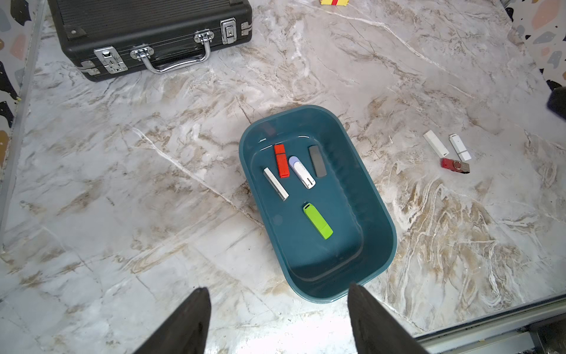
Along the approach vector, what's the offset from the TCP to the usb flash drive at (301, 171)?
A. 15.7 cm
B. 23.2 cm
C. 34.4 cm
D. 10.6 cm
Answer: B
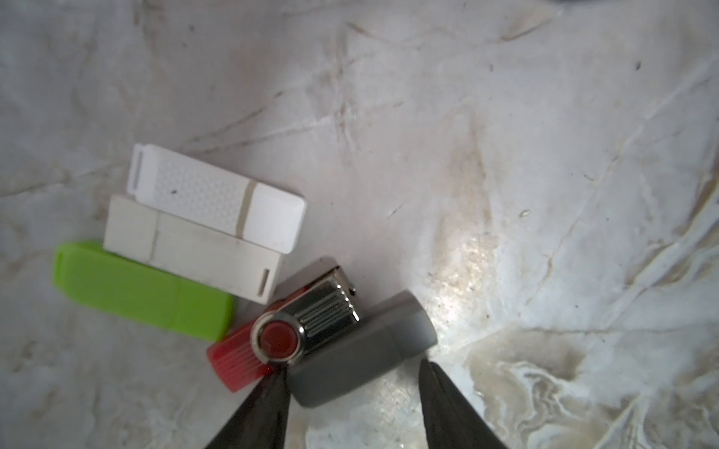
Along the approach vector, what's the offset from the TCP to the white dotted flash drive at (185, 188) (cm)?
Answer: 0.8 cm
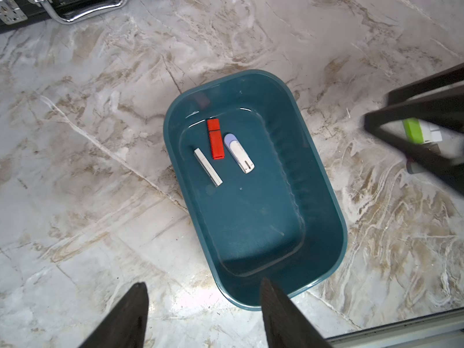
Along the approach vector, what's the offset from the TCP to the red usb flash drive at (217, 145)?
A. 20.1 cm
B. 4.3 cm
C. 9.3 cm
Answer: A
